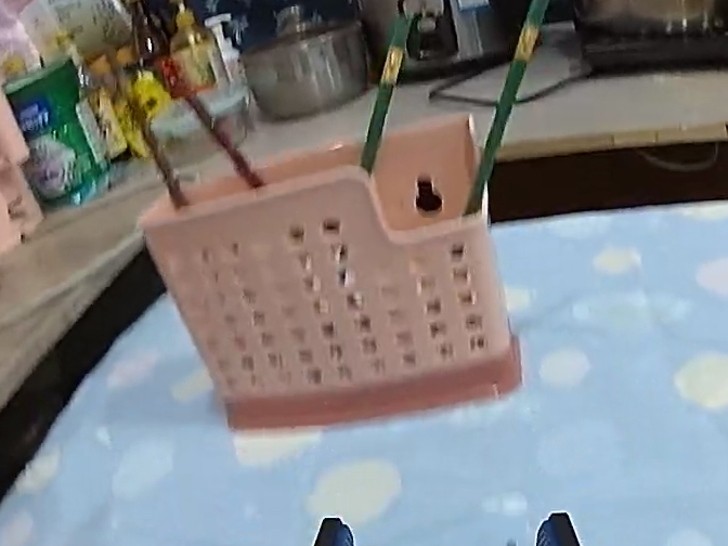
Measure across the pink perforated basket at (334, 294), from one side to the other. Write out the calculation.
True size ≈ 15.8 cm
Opposite edges: (301, 152), (358, 420)
Size in the image = √((358 − 301)² + (420 − 152)²) = 274 px
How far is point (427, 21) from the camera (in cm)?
82.9
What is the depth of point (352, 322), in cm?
35.3
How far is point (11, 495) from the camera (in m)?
0.41
